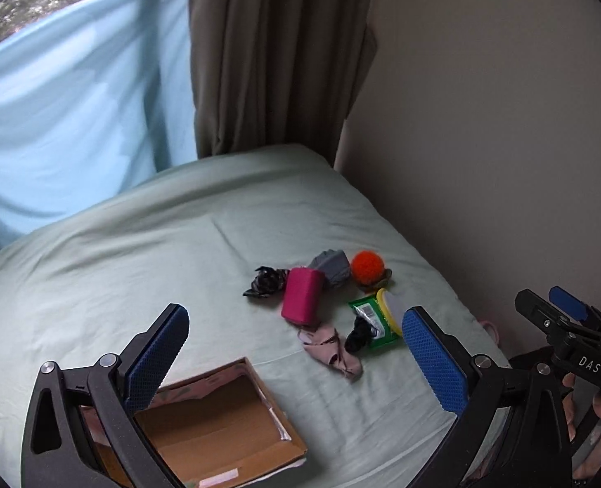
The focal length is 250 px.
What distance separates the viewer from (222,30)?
419 mm

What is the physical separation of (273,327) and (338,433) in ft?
0.76

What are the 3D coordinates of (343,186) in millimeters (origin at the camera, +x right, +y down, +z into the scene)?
(125, -167, 717)

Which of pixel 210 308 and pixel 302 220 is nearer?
pixel 210 308

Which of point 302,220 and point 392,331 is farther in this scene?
point 302,220

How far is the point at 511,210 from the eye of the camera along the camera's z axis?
1.524ft

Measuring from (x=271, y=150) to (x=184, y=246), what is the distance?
0.39 metres

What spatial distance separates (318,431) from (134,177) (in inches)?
38.27

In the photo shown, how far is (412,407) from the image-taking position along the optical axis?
14.39 inches

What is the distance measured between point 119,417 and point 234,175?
0.64 meters

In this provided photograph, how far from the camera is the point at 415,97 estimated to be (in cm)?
58.5

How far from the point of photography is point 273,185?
66.7 centimetres

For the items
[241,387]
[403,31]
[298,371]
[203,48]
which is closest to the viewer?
[241,387]

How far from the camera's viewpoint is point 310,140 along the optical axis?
2.998ft

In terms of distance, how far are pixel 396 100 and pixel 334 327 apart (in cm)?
65.8

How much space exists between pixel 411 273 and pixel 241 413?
46.7cm

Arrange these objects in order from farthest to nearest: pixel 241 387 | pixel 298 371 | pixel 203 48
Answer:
pixel 203 48, pixel 298 371, pixel 241 387

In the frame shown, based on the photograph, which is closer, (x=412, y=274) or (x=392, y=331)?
(x=392, y=331)

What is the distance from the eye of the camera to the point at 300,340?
1.440 feet

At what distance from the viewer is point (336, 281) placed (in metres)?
0.46

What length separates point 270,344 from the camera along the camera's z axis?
1.402 ft

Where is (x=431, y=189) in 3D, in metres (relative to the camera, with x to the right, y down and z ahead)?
(0.387, -0.157, 0.670)

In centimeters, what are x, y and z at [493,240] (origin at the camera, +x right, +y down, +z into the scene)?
(51.6, -0.5, 53.7)
